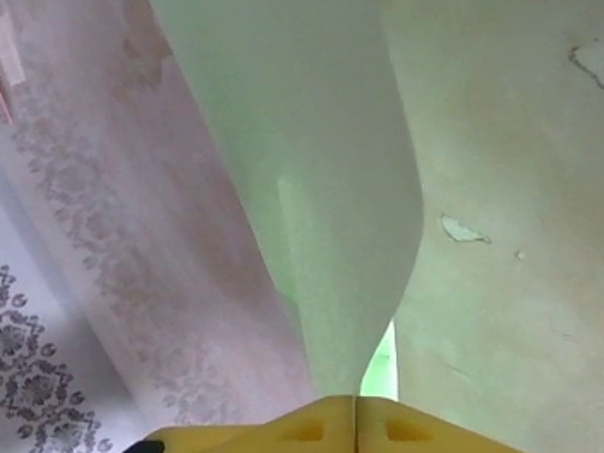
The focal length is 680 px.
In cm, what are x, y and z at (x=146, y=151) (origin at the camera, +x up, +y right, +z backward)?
(3.0, -6.1, -26.8)

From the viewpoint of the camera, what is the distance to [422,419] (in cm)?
8.2

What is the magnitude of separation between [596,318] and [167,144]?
17.0 cm

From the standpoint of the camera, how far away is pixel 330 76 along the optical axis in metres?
0.14

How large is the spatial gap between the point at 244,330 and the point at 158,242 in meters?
0.07

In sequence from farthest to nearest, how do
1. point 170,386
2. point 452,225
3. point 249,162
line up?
point 170,386, point 249,162, point 452,225

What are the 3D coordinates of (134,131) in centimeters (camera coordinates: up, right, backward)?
(3.8, -6.5, -26.8)

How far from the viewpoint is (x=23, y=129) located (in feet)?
1.56

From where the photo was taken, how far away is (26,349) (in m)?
0.72

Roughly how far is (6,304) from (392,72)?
0.68 meters

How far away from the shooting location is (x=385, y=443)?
0.08 meters

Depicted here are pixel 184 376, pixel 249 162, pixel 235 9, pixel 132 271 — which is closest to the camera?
pixel 235 9

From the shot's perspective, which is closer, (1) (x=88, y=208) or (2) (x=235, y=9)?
(2) (x=235, y=9)

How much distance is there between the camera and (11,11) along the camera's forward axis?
334 mm

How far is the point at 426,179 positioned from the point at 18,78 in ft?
1.10

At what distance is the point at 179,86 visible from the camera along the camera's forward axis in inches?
8.22

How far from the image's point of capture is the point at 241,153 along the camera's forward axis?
0.19 metres

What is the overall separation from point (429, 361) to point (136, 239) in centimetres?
22.6

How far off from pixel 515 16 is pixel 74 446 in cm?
73.6

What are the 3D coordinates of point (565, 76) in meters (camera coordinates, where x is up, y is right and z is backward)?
(0.021, 0.038, -0.093)

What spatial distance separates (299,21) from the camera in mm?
136

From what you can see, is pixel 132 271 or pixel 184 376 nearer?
pixel 132 271

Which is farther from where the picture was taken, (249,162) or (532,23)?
(249,162)
